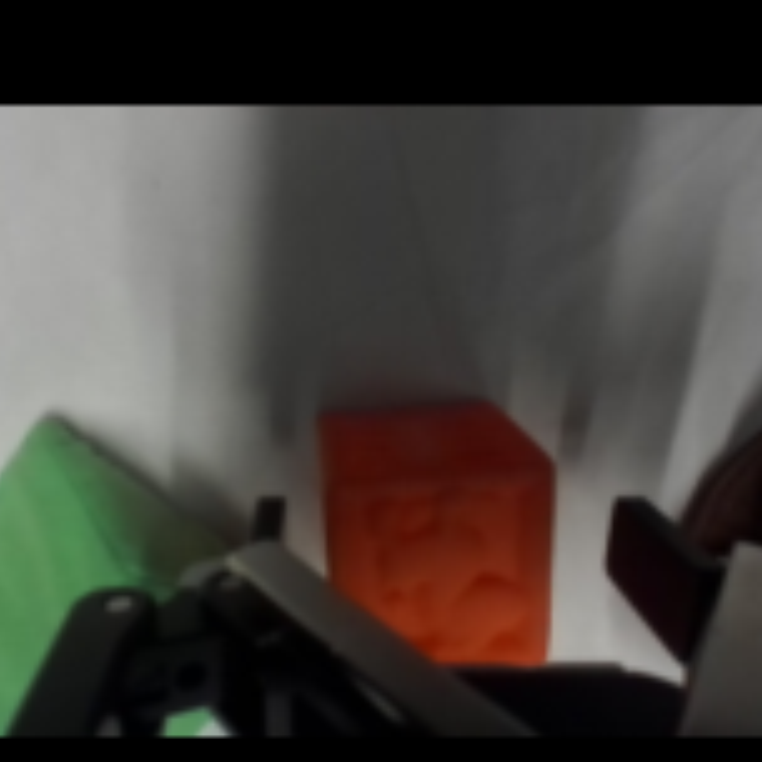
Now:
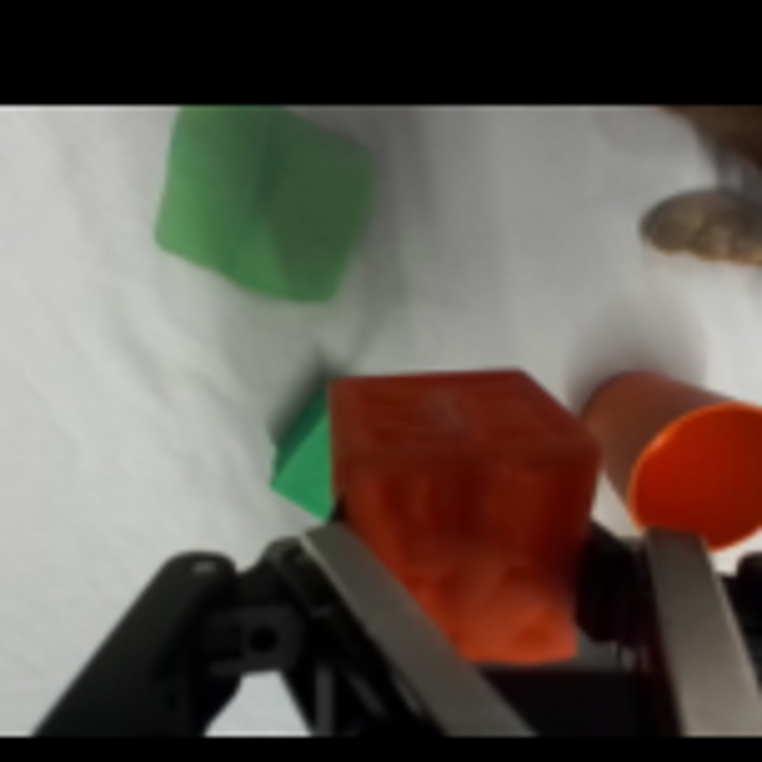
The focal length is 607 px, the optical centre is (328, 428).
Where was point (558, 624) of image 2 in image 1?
moved
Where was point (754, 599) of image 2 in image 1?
on the gripper
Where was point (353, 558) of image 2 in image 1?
on the gripper
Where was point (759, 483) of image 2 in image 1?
out of view
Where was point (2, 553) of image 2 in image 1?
out of view
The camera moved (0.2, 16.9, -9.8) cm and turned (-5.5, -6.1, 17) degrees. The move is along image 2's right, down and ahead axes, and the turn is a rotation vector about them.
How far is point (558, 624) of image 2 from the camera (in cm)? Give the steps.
Match in image 1: it moved, so can't triangulate
Estimated depth: about 13.2 cm
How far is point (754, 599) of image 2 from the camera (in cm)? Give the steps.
Match in image 1: it moves with the camera, so can't triangulate
Estimated depth: about 10.7 cm
